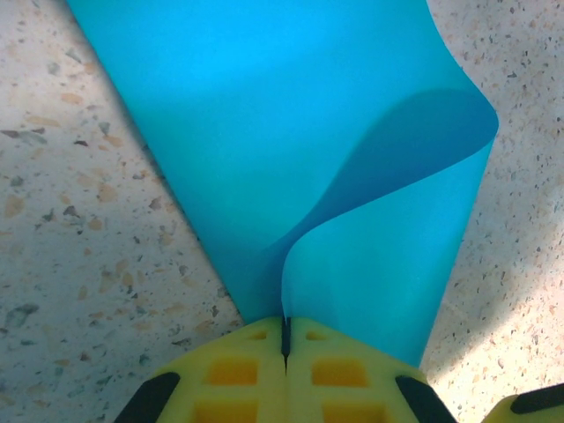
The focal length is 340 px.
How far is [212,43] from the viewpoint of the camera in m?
0.076

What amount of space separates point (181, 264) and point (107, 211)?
0.067 ft

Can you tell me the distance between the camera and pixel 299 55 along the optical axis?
0.284ft

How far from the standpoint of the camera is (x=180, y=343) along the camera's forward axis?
8.3 cm

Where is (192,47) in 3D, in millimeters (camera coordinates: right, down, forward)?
(-19, -36, 74)

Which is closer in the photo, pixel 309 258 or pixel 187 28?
pixel 187 28

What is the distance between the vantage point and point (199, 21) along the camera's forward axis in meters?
0.074

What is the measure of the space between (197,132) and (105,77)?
2.1 cm

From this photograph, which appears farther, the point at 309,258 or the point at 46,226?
the point at 309,258

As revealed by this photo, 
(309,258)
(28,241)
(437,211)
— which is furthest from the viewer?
(437,211)

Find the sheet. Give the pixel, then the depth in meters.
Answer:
(291, 132), 0.088 meters

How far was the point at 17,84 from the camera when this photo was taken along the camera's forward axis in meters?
0.064

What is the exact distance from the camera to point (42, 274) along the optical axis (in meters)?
0.069

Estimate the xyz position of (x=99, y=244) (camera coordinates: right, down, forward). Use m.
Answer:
(-0.039, 0.007, 0.073)

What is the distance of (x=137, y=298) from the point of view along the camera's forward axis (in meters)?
0.078

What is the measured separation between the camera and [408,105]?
10.5cm

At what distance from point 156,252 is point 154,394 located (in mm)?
31
